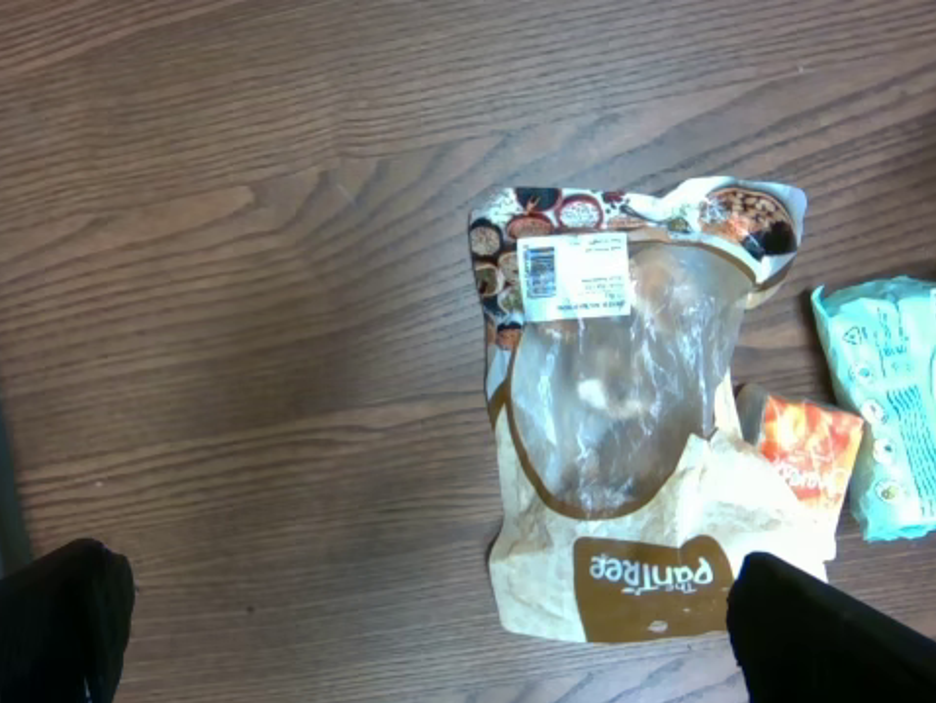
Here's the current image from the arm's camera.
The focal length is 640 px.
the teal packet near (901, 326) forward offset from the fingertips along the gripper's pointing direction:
202 mm.
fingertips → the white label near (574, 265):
216 mm.
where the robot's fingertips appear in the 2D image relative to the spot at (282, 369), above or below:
Below.
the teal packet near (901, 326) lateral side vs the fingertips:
Right.
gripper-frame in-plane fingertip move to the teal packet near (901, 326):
Right 226 mm / down 46 mm.
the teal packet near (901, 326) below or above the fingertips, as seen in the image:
Above.
